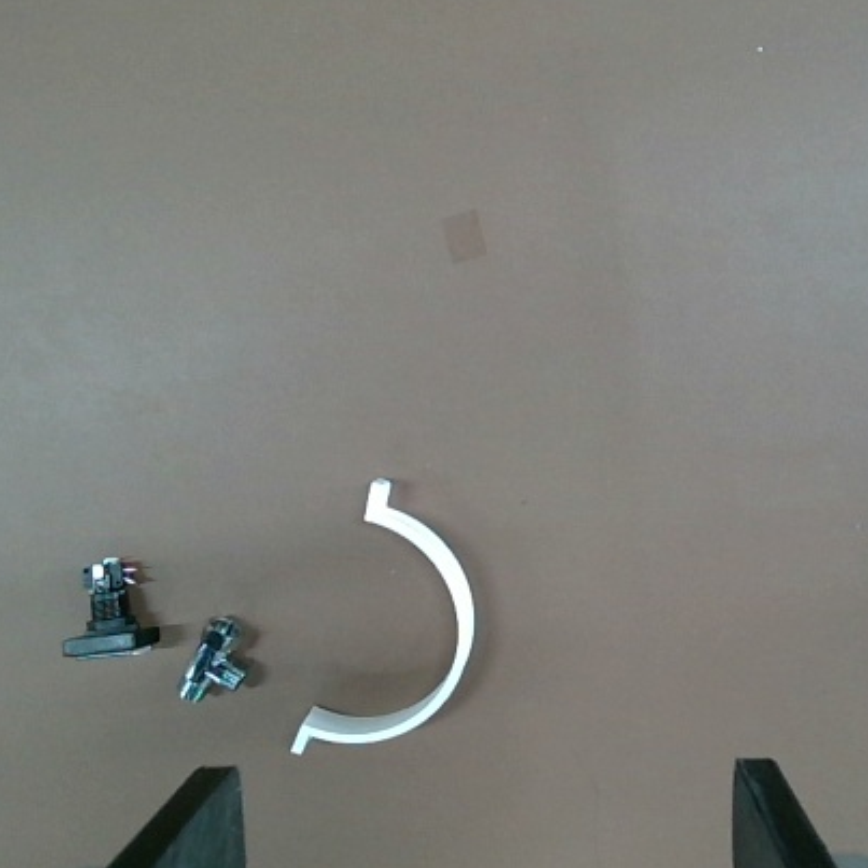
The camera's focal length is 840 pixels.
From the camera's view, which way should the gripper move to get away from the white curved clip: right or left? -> Right.
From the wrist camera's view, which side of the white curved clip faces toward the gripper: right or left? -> Right.
